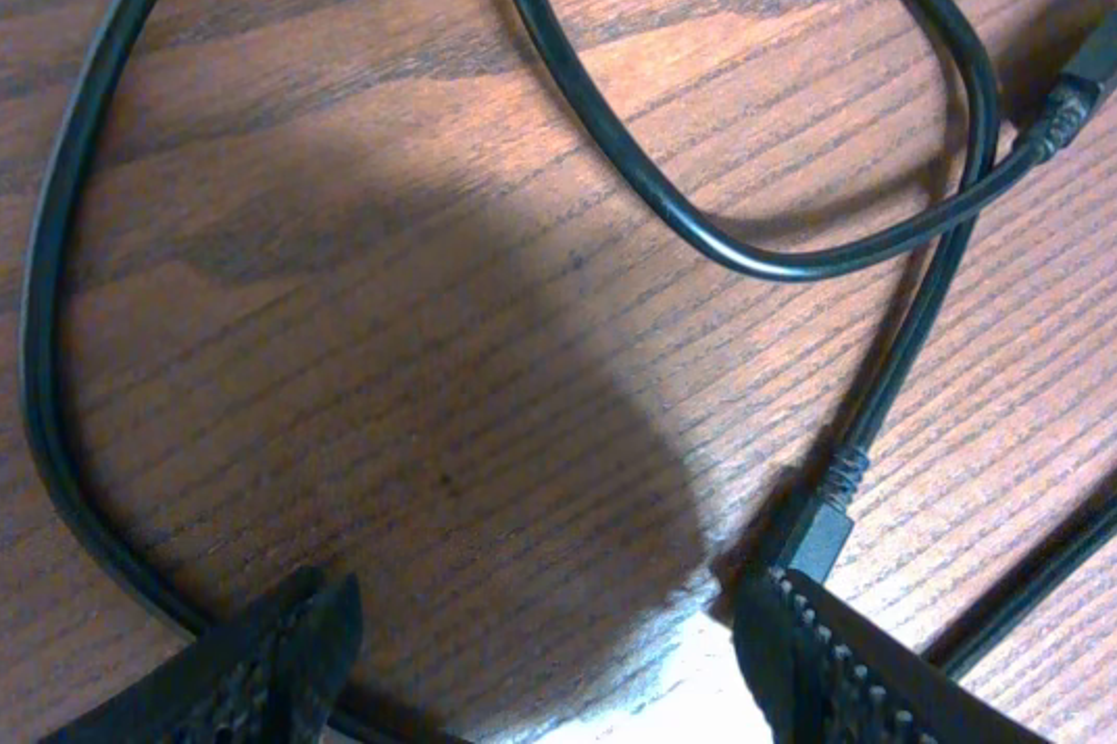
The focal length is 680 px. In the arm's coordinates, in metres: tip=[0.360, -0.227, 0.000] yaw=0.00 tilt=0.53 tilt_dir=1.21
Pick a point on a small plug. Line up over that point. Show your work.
Small plug: pixel (822, 540)
Going straight down, the gripper lands at: (532, 591)
Offset right in the image: about 0.045 m
Offset up in the image: about 0.008 m
Image right, in the arm's axes = (cos(yaw), sin(yaw)) = (cos(0.00), sin(0.00)) = (1.000, 0.000)
Image up, in the arm's axes = (-sin(yaw), cos(yaw)) = (0.000, 1.000)
Move = offset right * image right + offset up * image up = 0.045 * (1.000, 0.000) + 0.008 * (0.000, 1.000) = (0.045, 0.008) m
New position = tip + move = (0.360, -0.227) + (0.045, 0.008) = (0.405, -0.219) m
Length of the move = sqrt(0.045^2 + 0.008^2) = 0.046 m
Already lined up (within 0.02 m)? 0.046 >= 0.02, so no
